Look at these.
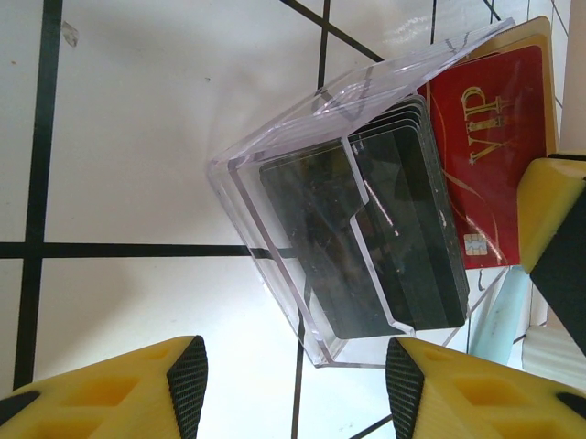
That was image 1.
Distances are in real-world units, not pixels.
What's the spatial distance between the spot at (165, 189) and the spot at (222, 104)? 3.7 cm.
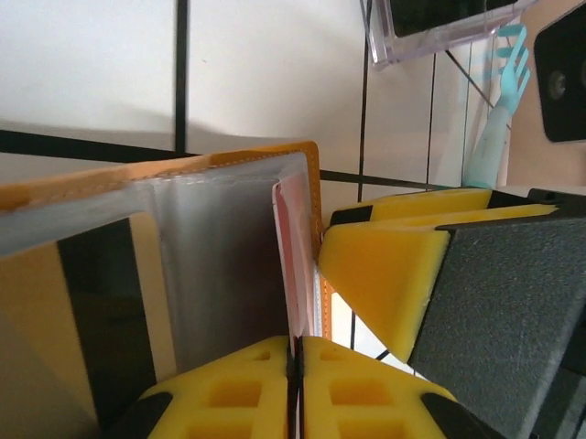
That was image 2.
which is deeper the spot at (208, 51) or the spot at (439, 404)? The spot at (208, 51).
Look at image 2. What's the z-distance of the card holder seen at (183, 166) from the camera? 8.8 cm.
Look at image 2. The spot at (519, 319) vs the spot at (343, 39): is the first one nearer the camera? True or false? True.
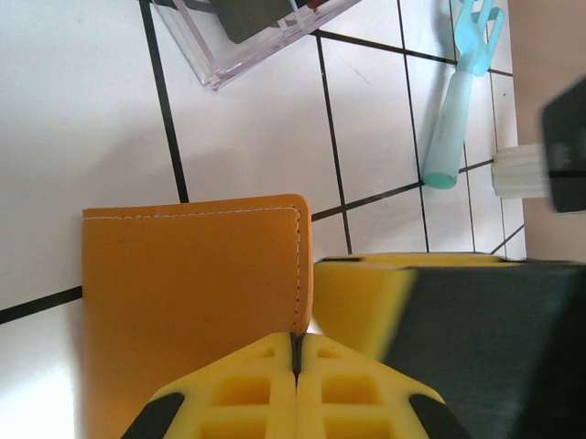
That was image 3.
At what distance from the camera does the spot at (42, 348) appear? 11.1 cm.
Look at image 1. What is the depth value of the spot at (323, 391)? 17.1 cm.
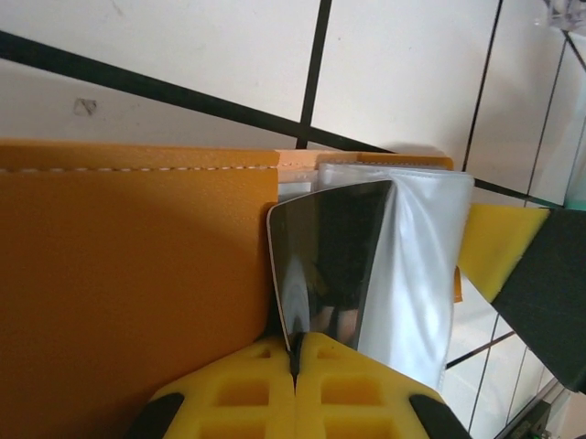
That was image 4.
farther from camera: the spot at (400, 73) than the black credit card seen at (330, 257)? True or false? True.
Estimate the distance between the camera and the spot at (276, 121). 9.0 cm.
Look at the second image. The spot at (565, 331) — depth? 8.3 cm.
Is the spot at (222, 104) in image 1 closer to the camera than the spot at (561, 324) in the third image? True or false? False.
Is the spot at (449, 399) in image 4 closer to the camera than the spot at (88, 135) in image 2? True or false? False.
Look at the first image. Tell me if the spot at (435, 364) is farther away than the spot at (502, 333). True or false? False.
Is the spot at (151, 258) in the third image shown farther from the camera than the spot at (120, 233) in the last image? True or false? True.
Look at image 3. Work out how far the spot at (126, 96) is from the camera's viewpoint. 12.9 cm.
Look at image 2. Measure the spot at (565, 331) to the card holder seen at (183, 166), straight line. 9.8 cm.
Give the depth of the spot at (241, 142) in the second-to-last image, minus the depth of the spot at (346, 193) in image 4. 7.0 cm.
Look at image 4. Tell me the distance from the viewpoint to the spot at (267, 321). 8.6 cm.
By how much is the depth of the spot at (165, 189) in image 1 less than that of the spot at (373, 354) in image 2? 8.7 cm.
